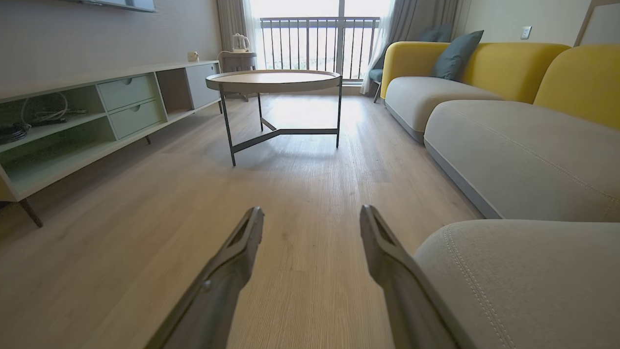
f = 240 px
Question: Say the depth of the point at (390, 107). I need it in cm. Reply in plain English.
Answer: The camera sees the point at (390, 107) at a depth of 225 cm.

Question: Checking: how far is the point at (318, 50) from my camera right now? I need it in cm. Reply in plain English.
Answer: From where the picture was taken, the point at (318, 50) is about 340 cm away.

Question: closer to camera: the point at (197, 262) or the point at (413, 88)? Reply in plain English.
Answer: Depth-wise, of the point at (197, 262) and the point at (413, 88), the nearer is the point at (197, 262).

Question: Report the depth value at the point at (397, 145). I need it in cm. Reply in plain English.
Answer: The distance from the camera to the point at (397, 145) is 165 cm.

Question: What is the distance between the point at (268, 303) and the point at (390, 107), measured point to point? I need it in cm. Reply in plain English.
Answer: The vector from the point at (268, 303) to the point at (390, 107) has a length of 205 cm.

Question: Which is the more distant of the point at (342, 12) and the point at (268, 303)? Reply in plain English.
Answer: Looking at the point at (342, 12) and the point at (268, 303), the one further back is the point at (342, 12).

